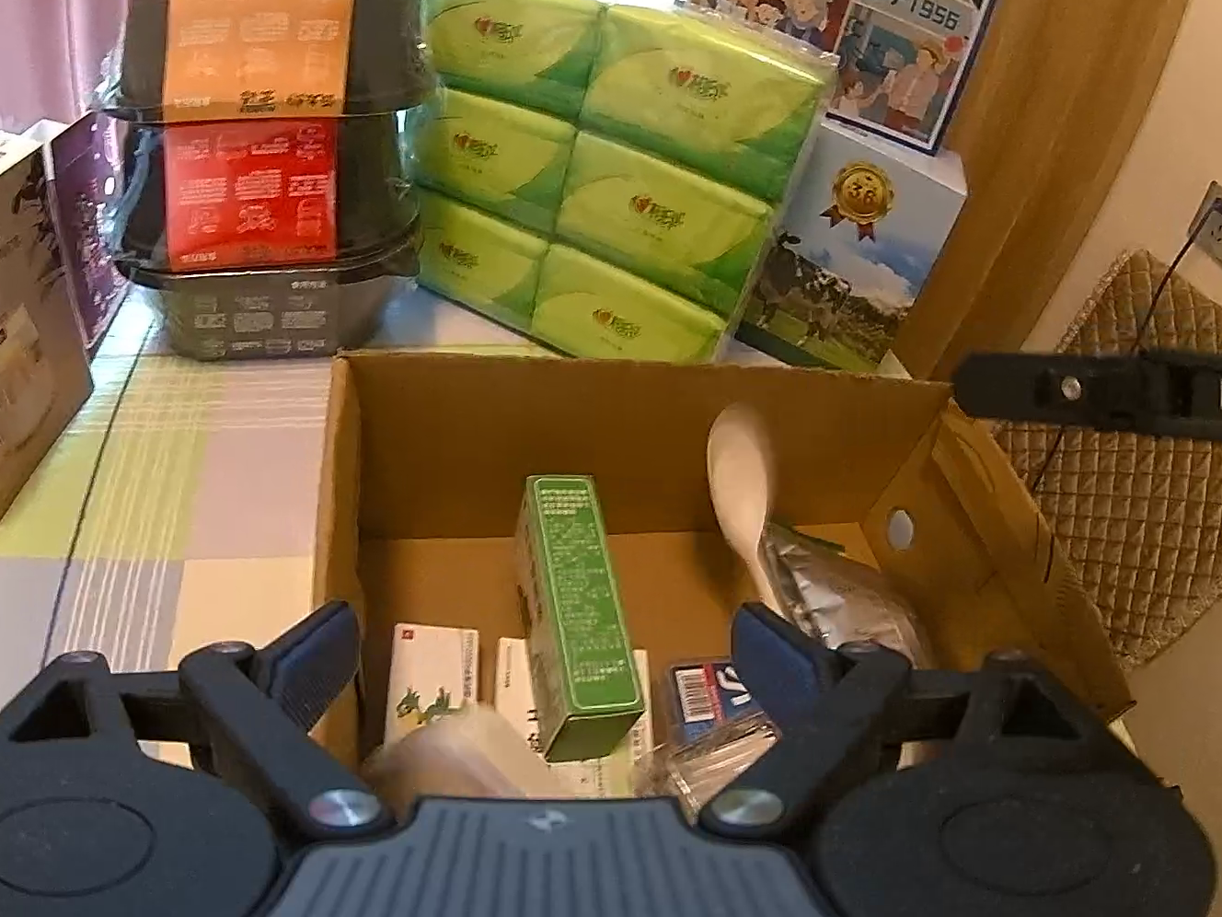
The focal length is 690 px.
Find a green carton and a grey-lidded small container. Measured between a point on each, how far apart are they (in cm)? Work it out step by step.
Green carton: pixel (583, 675), depth ~ 24.6 cm
Grey-lidded small container: pixel (322, 309), depth ~ 41.7 cm
Gap in the image plane ~ 23.3 cm
Depth gap = 41.7 - 24.6 = 17.1 cm
Distance = sqrt(gap in the image plane**2 + depth gap**2) = sqrt(23.3**2 + 17.1**2) = 28.9 cm
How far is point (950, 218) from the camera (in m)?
0.413
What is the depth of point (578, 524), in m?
0.294
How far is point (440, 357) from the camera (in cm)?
27.8
